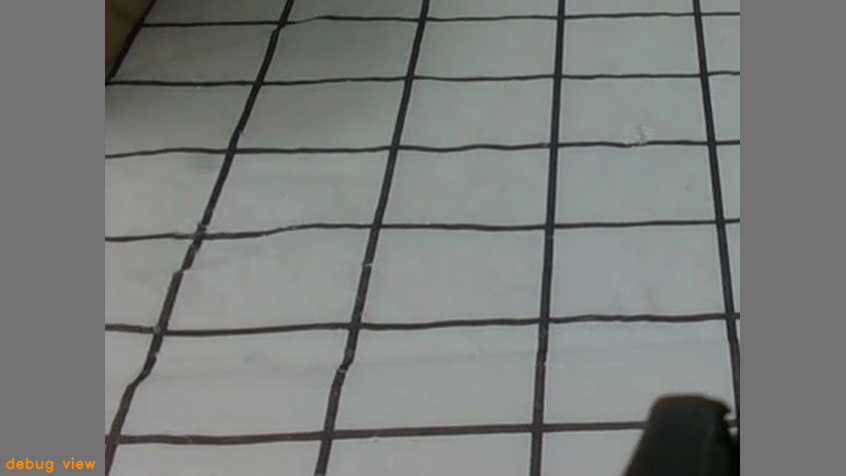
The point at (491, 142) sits 44 cm from the camera.
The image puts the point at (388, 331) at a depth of 37 cm.
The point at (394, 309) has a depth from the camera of 38 cm.
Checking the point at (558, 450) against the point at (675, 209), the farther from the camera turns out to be the point at (675, 209).
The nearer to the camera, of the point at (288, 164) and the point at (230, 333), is the point at (230, 333).
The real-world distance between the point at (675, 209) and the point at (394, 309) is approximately 9 cm.
